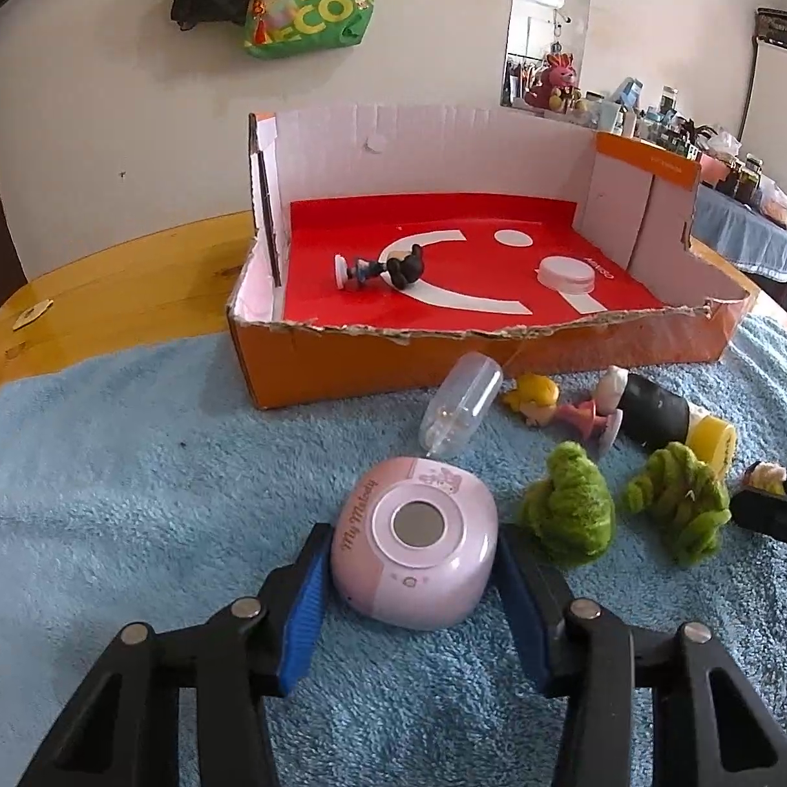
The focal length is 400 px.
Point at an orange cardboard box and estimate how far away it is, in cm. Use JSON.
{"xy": [634, 192], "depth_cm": 24.0}
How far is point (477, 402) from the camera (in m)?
0.128
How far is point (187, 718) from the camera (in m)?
0.080
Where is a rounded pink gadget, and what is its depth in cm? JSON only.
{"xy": [415, 531], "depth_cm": 10.4}
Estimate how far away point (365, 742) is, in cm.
8.4
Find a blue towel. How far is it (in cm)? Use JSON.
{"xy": [125, 487], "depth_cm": 12.9}
